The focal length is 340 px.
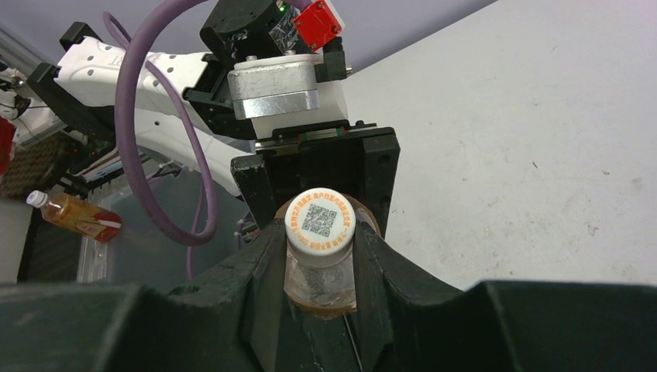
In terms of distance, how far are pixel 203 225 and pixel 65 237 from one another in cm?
202.9

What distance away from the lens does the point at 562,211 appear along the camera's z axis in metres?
0.496

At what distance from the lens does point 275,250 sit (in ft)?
0.366

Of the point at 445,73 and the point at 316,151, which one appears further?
the point at 445,73

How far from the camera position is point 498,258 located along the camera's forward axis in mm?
497

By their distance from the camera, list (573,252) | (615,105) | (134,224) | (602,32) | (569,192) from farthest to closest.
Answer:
(134,224), (602,32), (615,105), (569,192), (573,252)

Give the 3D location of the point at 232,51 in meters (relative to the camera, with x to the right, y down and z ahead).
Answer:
(-0.065, -0.093, 0.233)

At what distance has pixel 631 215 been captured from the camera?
463 mm

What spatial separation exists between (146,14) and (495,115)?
2.114ft

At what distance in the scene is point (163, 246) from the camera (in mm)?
737

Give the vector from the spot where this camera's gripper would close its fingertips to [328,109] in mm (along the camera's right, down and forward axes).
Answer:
(4, -65, 57)

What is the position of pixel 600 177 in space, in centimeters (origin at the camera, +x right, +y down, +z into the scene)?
(41.4, -1.3, 50.0)

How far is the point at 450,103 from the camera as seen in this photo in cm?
65.5

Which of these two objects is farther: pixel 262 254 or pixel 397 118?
pixel 397 118

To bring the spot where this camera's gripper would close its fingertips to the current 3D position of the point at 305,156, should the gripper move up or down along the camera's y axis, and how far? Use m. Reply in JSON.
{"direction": "up", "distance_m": 0.037}

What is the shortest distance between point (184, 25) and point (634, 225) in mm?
785

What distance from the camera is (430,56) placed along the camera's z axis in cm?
72.8

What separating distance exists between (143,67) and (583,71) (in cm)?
69.3

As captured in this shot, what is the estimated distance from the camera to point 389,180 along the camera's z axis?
0.219 m

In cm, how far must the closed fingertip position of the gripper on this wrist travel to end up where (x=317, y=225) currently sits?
1.3

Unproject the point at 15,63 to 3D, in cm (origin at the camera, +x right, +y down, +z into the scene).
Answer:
(-51.8, -20.4, 55.5)

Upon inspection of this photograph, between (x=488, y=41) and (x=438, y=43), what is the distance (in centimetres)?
10.1

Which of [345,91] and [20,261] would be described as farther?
[20,261]

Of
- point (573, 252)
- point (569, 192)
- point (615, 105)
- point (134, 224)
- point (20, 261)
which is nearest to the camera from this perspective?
point (573, 252)

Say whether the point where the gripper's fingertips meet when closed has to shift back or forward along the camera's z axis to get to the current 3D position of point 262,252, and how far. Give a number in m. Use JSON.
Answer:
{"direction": "back", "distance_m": 0.046}

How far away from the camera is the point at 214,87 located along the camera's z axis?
319mm

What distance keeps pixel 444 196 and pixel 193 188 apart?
55.2cm
